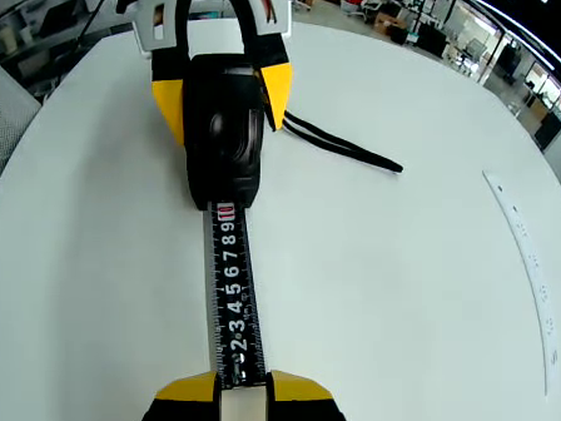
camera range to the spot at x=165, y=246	14.9 centimetres
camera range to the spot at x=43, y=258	12.7 centimetres
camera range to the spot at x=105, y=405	8.9 centimetres
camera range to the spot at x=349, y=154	21.8 centimetres
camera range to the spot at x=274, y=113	17.1 centimetres
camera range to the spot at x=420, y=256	17.7 centimetres
